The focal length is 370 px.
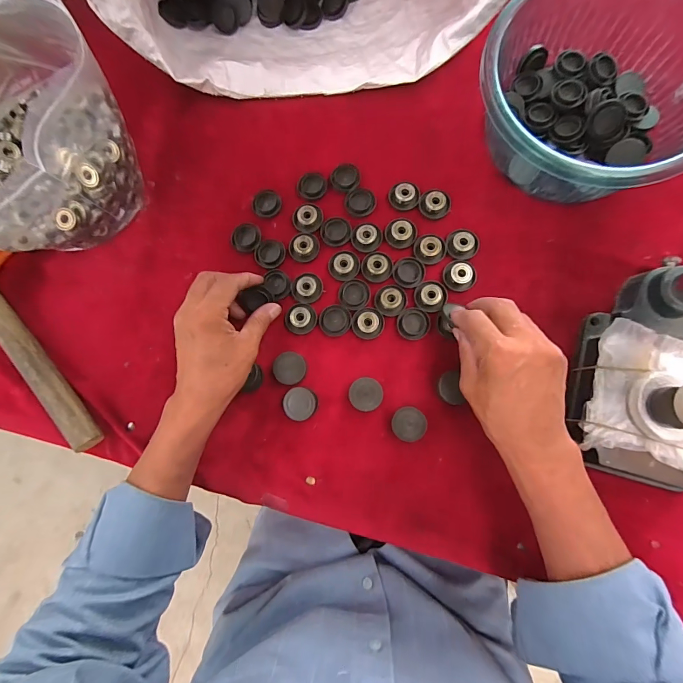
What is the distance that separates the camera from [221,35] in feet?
1.49

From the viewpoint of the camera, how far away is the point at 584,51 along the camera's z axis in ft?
1.30

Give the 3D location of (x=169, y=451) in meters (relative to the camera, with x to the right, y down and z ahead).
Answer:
(-0.147, 0.094, 0.316)

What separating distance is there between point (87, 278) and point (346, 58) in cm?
38.9

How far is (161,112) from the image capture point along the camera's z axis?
0.44 meters

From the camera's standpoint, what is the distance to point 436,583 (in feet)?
1.37

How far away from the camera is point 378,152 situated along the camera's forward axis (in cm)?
42.0

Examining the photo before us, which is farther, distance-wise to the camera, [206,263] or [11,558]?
[11,558]

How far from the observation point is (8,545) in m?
1.16

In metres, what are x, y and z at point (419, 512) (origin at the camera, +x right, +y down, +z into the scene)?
(0.075, 0.166, 0.360)

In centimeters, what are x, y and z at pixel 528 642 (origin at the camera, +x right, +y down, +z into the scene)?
(15.2, 24.5, 30.1)

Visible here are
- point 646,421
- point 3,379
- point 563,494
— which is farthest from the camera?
point 3,379

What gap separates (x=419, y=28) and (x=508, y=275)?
310 mm

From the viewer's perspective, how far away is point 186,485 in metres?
0.34

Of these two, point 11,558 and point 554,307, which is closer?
point 554,307

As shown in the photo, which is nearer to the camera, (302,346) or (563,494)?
(563,494)

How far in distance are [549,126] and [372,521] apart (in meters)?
0.44

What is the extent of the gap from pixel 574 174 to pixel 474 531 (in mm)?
333

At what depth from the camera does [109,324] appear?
0.41m

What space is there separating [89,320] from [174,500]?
23.5 cm

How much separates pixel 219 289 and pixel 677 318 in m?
0.42

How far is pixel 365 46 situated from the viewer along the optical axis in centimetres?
42.7

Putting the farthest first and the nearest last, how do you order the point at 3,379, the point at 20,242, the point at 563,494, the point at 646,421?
the point at 3,379, the point at 20,242, the point at 646,421, the point at 563,494
